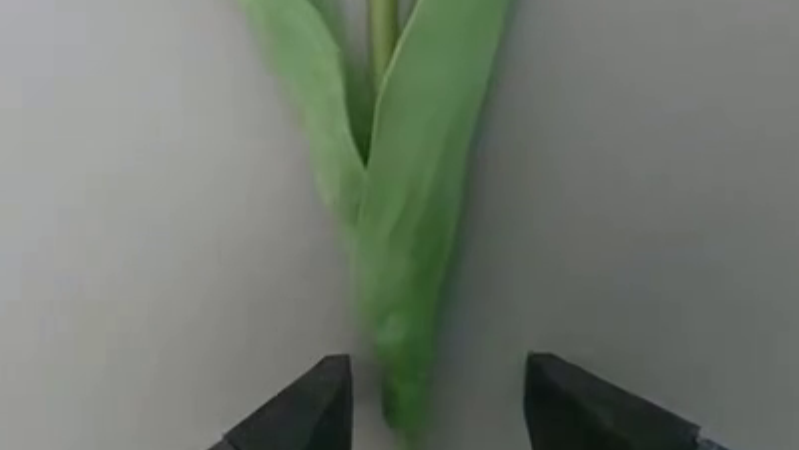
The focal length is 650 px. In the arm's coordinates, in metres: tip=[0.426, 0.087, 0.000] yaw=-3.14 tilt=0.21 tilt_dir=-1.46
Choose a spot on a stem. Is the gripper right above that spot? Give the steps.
Stem: at (408, 347)
Spot straight below the gripper: (438, 395)
Error right in the picture ≈ -0.005 m
Error up in the picture ≈ 0.009 m
Picture right, in the arm's axes = (cos(yaw), sin(yaw)) = (cos(-3.14), sin(-3.14)) = (-1.000, -0.002)
Picture up, in the arm's axes = (-sin(yaw), cos(yaw)) = (0.002, -1.000)
Move = error right × picture right + error up × picture up = -0.005 × (-1.000, -0.002) + 0.009 × (0.002, -1.000) = (0.005, -0.009) m
Goal = tip + move = (0.426, 0.087) + (0.005, -0.009) = (0.431, 0.078) m
Distance to move = √(0.005² + (-0.009)²) = 0.010 m
Lined up (within 0.02 m)? 0.010 < 0.02, so yes
